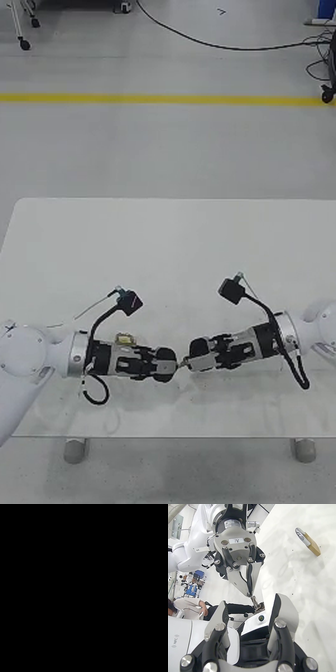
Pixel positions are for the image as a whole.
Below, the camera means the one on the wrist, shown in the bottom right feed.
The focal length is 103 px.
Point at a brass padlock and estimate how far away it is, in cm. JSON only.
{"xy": [311, 543], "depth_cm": 18.0}
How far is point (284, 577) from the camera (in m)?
0.26
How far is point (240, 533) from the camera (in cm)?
17.9
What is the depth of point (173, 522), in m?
4.38
